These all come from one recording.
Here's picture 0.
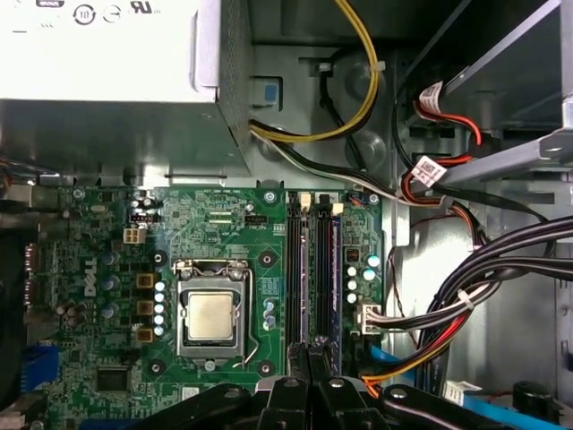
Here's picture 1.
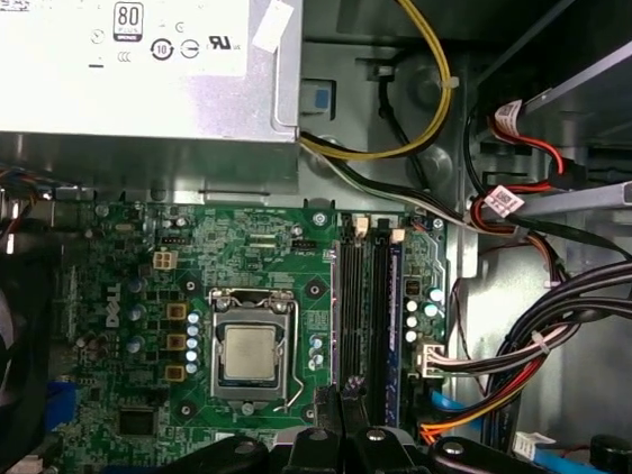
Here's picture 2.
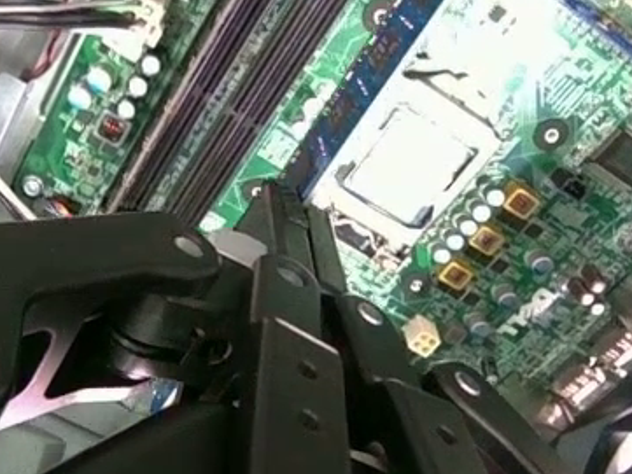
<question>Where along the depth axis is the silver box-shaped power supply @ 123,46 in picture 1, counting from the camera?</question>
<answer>I'd estimate 130mm.</answer>
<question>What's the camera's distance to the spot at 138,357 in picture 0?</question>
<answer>Looks like 242mm.</answer>
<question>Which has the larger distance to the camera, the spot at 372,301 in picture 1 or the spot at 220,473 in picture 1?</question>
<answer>It would be the spot at 372,301 in picture 1.</answer>
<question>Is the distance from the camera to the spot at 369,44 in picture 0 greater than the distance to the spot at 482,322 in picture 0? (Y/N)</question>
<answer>N</answer>
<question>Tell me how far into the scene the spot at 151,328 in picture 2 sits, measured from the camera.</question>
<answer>About 109mm from the camera.</answer>
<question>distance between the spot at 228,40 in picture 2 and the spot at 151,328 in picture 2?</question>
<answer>roughly 145mm</answer>
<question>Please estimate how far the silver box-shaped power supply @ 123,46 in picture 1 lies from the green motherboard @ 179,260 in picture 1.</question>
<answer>That's roughly 160mm.</answer>
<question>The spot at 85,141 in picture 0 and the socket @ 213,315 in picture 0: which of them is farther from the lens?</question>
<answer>The farther one is the socket @ 213,315 in picture 0.</answer>
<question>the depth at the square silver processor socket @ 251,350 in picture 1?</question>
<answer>That's 266mm.</answer>
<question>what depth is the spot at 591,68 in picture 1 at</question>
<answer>170mm from the camera.</answer>
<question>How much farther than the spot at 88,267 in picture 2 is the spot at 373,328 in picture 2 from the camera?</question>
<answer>Estimated 34mm.</answer>
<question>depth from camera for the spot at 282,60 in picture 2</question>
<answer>I'd say 236mm.</answer>
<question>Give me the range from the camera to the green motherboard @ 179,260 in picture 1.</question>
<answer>That's 271mm.</answer>
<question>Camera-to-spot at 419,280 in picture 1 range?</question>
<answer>The depth is 274mm.</answer>
